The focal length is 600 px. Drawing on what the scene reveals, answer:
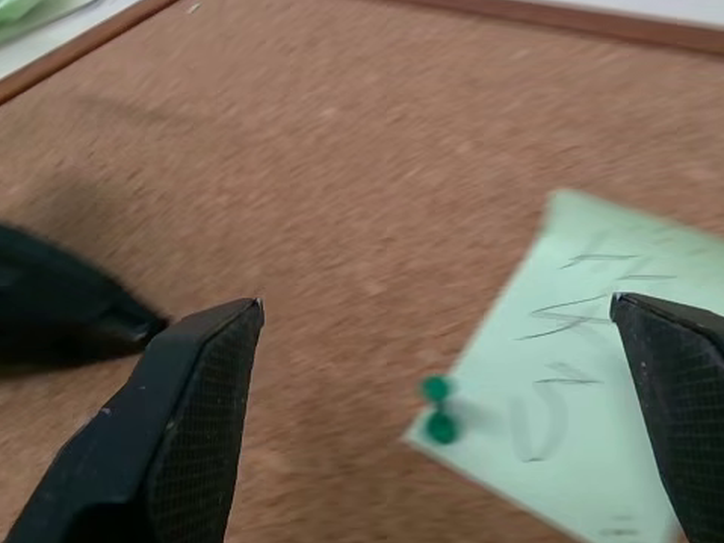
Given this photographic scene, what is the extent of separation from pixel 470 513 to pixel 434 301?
51 mm

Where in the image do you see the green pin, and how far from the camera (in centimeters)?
(439,415), 12.1 centimeters

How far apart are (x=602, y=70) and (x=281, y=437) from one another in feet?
0.53

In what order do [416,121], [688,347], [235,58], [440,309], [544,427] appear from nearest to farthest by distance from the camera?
[688,347]
[544,427]
[440,309]
[416,121]
[235,58]

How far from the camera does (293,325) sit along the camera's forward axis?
0.481ft

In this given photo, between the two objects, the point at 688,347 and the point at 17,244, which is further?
the point at 17,244

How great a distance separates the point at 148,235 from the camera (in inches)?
7.06

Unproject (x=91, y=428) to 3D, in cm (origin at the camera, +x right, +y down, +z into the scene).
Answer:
(-2.9, 1.7, 6.5)

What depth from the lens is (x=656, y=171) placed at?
16.2cm

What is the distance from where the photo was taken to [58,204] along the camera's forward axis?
0.651 feet

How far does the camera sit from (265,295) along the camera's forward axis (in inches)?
6.11

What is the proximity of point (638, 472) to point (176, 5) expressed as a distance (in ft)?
0.98

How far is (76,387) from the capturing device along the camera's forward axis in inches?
5.71

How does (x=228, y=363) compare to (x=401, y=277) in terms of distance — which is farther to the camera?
(x=401, y=277)

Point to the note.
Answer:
(612, 354)

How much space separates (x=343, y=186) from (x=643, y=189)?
0.09 m

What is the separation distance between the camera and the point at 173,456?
0.06 meters

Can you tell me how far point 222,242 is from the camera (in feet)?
0.56

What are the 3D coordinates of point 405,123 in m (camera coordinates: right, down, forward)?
(0.015, -0.049, 0.197)
